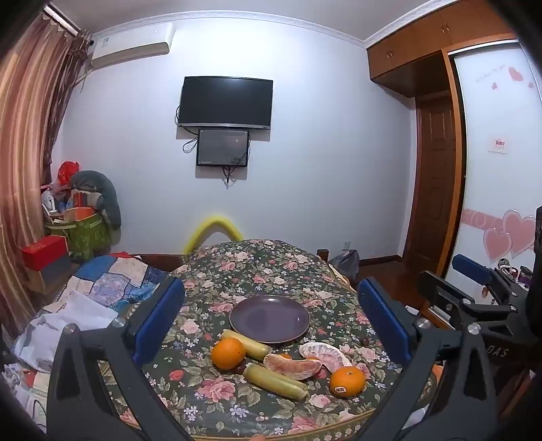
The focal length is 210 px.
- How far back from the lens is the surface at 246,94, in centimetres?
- 143.3 centimetres.
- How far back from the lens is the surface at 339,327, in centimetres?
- 44.9 centimetres.
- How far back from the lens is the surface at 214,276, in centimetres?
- 71.8 centimetres.
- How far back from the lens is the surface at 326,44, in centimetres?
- 149.3 centimetres.
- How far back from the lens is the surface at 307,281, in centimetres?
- 71.4 centimetres.
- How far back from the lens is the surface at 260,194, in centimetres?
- 171.4 centimetres.
